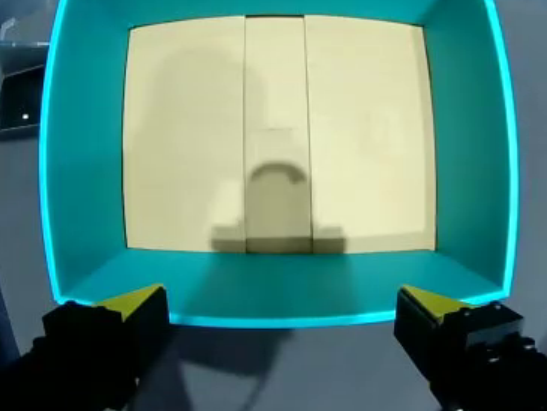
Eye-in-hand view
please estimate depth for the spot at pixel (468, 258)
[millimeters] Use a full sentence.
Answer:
Measured from the camera, the spot at pixel (468, 258) is 260 mm away.
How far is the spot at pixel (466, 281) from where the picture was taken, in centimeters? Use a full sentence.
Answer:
The spot at pixel (466, 281) has a depth from the camera of 22.9 cm.
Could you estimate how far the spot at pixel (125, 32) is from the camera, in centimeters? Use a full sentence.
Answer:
The distance from the camera to the spot at pixel (125, 32) is 30.6 cm.
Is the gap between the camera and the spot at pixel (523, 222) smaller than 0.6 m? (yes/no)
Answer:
yes
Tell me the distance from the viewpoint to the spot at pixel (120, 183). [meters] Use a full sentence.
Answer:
The spot at pixel (120, 183) appears at a camera distance of 0.334 m.
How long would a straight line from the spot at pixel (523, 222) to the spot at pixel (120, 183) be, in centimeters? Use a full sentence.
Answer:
In the real scene, the spot at pixel (523, 222) and the spot at pixel (120, 183) are separated by 51.1 cm, point to point.
